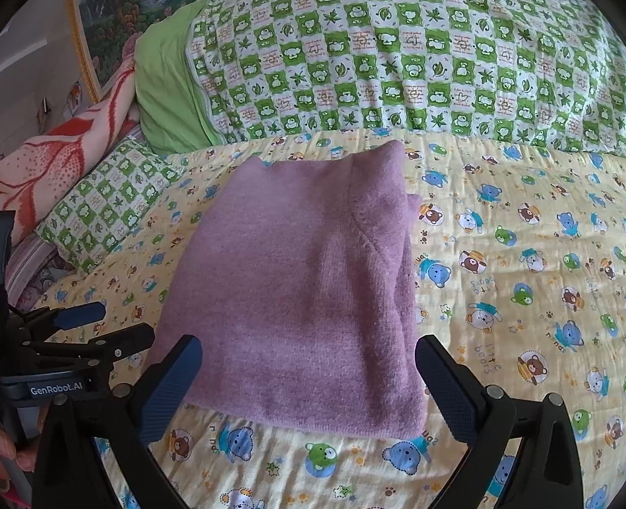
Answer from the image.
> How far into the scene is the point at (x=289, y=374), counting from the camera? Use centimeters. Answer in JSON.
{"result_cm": 15.4}
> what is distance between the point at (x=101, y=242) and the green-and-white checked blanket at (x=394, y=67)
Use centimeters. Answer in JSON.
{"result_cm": 64.3}
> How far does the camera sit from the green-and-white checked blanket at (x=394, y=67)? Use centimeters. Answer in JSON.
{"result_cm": 30.9}
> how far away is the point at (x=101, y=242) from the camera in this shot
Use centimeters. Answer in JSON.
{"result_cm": 40.9}
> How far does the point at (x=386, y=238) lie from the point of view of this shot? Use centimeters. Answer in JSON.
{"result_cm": 17.7}
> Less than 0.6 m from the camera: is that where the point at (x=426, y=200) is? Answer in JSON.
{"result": true}
